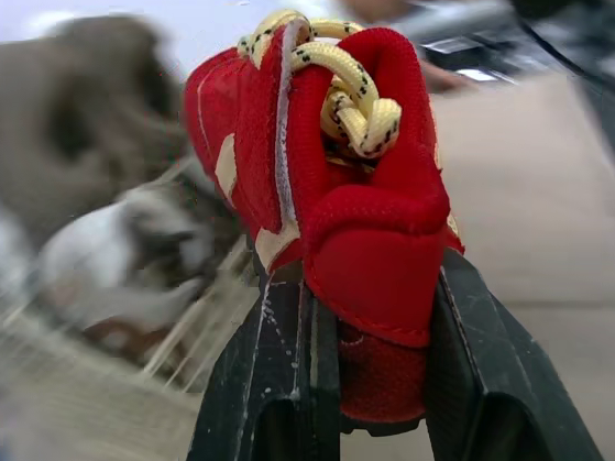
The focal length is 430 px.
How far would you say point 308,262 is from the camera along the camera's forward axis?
6.9 cm

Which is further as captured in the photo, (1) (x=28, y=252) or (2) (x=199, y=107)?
(1) (x=28, y=252)

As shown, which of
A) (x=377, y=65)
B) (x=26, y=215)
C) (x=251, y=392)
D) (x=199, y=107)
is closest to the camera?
(x=251, y=392)

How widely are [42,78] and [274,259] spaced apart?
0.773 feet

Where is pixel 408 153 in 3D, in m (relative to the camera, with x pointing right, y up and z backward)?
(0.016, 0.012, -0.069)

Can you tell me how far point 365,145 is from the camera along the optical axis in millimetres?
72

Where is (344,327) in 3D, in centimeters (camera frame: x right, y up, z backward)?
(0.6, -1.6, -6.9)

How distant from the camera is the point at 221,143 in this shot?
0.121m

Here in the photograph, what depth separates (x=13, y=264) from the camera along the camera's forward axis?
0.813 feet

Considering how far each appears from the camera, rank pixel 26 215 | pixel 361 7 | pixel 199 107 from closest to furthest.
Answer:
pixel 199 107, pixel 26 215, pixel 361 7

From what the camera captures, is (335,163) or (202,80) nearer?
(335,163)

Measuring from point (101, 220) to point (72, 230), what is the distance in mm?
14

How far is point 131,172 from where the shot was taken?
31.0 centimetres

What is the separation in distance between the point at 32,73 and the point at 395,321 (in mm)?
263

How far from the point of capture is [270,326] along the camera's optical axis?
0.064 meters

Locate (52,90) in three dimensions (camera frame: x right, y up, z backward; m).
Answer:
(-0.149, 0.082, -0.257)

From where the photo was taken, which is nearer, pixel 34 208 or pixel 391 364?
pixel 391 364

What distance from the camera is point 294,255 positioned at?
82 mm

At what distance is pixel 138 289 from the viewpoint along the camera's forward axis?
0.755 feet

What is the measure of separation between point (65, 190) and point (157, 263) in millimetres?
72

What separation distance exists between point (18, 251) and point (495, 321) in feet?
0.862

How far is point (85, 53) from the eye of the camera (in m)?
0.280

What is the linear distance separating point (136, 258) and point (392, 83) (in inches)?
7.66
